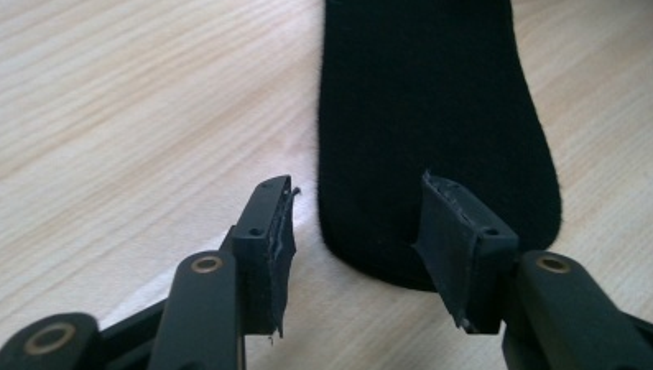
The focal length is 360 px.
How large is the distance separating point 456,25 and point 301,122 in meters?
0.088

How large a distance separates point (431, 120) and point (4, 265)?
0.163 m

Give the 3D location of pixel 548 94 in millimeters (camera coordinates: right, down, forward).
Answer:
(96, -39, 155)

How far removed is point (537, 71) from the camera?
15.9 centimetres

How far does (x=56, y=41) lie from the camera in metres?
0.152

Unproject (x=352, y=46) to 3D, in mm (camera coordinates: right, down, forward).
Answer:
(11, -61, 157)

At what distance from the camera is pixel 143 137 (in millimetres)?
137

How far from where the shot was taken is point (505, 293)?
0.072 m

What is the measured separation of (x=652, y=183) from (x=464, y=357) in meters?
0.103

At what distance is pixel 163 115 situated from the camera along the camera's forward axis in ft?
0.464

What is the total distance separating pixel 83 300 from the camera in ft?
0.376

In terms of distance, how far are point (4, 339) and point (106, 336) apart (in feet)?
0.274

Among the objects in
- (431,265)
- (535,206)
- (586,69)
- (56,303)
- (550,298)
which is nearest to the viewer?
(550,298)

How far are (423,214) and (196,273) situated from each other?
0.200 feet

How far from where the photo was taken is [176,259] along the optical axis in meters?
0.121

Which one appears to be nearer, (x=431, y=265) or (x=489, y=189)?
(x=431, y=265)

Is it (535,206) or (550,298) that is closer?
(550,298)

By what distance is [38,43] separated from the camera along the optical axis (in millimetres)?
151

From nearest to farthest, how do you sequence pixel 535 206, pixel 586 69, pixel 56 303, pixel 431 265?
1. pixel 431 265
2. pixel 56 303
3. pixel 535 206
4. pixel 586 69

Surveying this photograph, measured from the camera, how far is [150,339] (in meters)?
0.064

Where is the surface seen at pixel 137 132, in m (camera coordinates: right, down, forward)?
(-0.074, -0.021, 0.138)

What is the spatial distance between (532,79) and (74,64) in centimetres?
19.7

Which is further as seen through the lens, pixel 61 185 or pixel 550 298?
pixel 61 185
